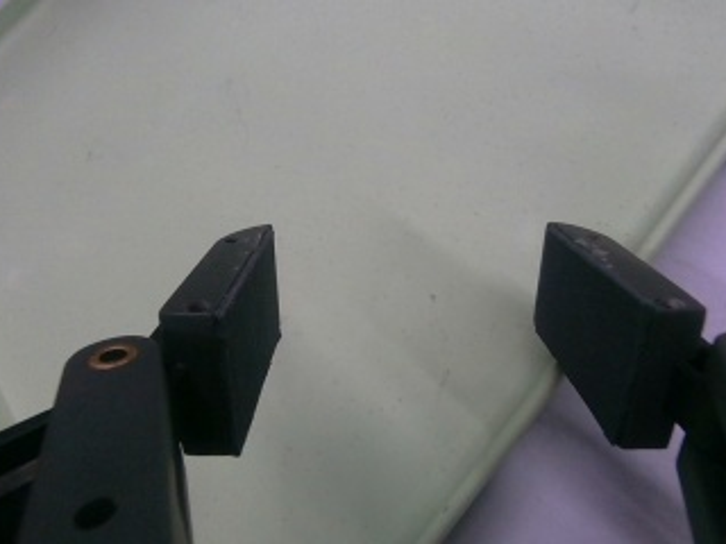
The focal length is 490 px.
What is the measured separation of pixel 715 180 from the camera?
0.118 meters

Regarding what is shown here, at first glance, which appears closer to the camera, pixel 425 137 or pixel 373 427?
pixel 373 427

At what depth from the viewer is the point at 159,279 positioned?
0.559 ft

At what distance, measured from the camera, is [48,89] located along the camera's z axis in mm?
261

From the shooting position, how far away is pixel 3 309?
0.196m

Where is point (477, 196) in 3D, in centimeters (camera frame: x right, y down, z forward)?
(3.2, -2.1, 13.8)

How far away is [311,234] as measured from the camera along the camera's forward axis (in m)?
0.154

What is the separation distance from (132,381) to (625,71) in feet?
0.477

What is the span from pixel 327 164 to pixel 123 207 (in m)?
0.089

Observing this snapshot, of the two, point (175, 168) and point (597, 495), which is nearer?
point (597, 495)

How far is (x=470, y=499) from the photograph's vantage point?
10.0 cm

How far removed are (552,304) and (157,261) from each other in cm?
13.6

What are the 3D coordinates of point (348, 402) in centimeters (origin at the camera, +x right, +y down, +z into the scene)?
(-0.4, 3.3, 12.6)

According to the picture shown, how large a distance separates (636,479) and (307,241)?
10.5 centimetres

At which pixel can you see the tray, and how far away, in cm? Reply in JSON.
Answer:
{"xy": [237, 137], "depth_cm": 18.8}

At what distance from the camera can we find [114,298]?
0.574 ft

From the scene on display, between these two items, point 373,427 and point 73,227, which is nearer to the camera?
point 373,427

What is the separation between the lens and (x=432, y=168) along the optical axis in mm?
148
